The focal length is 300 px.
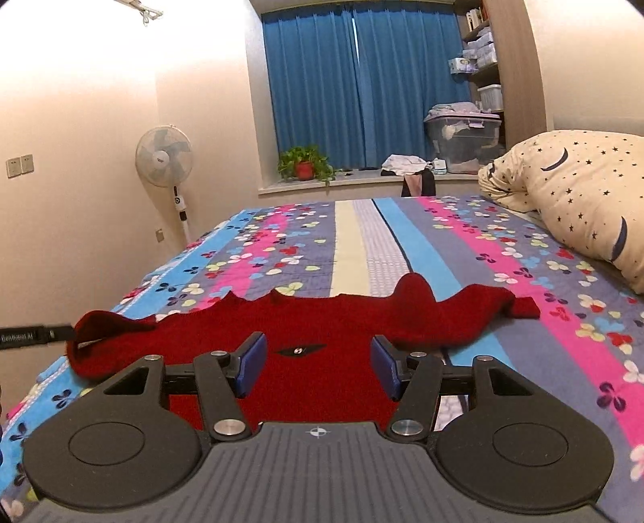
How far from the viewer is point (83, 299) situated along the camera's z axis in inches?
50.56

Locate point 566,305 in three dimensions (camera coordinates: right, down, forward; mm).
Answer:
(544, 83, 498)

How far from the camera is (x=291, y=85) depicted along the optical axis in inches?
94.25

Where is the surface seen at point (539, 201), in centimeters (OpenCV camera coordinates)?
(82.9, -25.5, 90.1)

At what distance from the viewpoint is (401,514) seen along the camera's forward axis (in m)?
0.034

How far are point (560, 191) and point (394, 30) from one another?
7.736ft

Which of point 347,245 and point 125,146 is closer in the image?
point 347,245

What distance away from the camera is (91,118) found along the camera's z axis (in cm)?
126.0

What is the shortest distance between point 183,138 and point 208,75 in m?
0.598

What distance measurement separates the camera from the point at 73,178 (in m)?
1.199

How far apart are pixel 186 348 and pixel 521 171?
4.594 ft

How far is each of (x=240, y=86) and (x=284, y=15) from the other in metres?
1.152

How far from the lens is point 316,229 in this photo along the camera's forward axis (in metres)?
1.181

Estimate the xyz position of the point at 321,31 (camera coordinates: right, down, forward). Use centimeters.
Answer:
(1.1, -220.7, 216.2)

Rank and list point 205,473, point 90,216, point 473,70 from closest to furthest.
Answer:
point 205,473, point 90,216, point 473,70

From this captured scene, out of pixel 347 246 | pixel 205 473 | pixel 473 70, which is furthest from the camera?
pixel 473 70

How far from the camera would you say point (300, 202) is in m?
2.174

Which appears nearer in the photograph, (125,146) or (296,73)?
(125,146)

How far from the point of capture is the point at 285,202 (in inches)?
86.15

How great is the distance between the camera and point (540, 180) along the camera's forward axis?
0.887 meters

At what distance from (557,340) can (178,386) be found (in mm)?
583

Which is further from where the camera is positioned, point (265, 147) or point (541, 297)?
point (265, 147)

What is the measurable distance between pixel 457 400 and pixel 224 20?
262.6 cm
